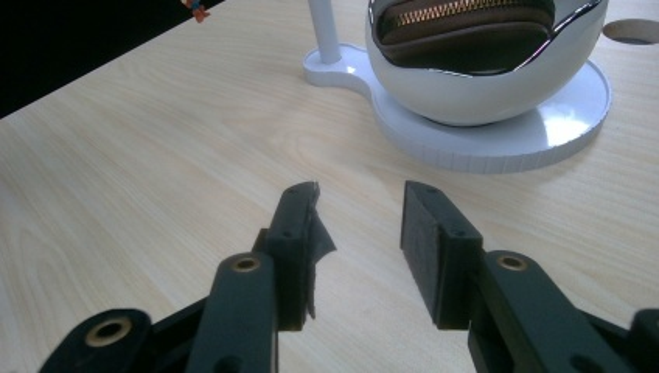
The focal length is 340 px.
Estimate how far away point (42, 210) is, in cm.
28.0
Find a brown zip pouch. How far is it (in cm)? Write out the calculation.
Pixel: (463, 36)
Opposite edges: (373, 37), (549, 37)
Span in pixels = 549 - 373 = 176 px
Actual span ≈ 8.6 cm
Distance = focal length · actual span / span in pixels = 340 · 8.6 / 176 = 16.6 cm
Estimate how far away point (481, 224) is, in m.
0.20
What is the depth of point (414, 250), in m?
0.09
